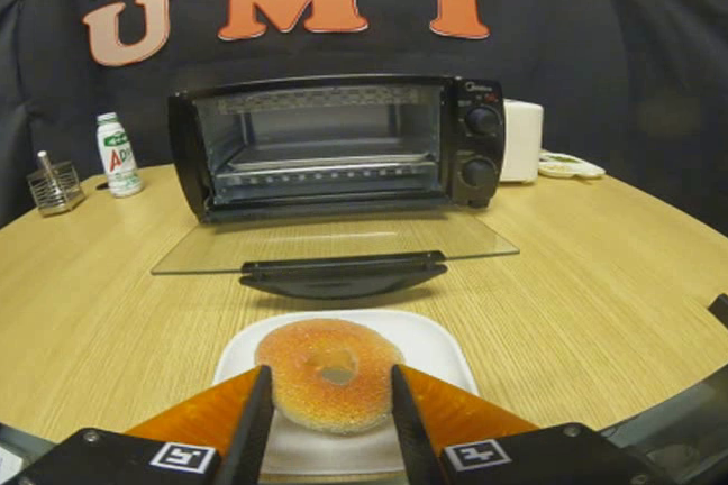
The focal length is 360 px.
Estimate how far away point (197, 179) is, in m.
0.389
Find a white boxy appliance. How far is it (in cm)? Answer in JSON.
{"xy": [520, 142], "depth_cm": 47.9}
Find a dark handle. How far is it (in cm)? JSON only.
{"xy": [342, 273], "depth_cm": 26.3}
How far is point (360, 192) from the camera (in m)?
0.427
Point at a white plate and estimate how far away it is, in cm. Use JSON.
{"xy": [439, 340], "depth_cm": 22.2}
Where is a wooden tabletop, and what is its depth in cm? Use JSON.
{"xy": [53, 310], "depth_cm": 26.7}
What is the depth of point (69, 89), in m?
0.843
